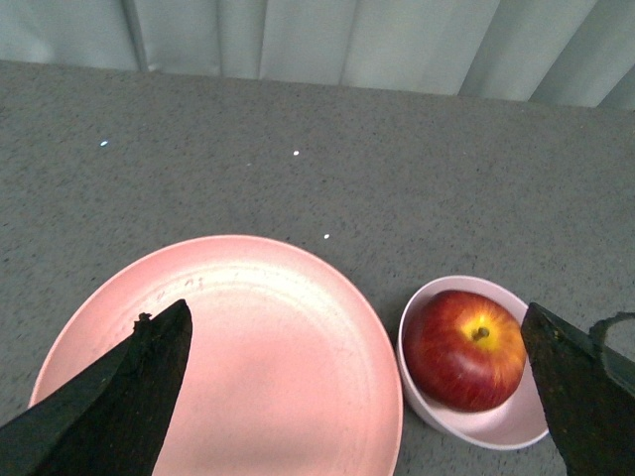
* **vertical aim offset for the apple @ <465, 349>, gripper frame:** Down 4.4 in.
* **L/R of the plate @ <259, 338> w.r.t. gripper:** Left.
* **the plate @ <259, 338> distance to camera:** 11.5 in.
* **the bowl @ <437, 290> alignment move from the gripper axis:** Right 3.2 in / down 4.5 in.
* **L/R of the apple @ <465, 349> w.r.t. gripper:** Right.
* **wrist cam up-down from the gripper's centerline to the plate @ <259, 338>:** Down 5.5 in.
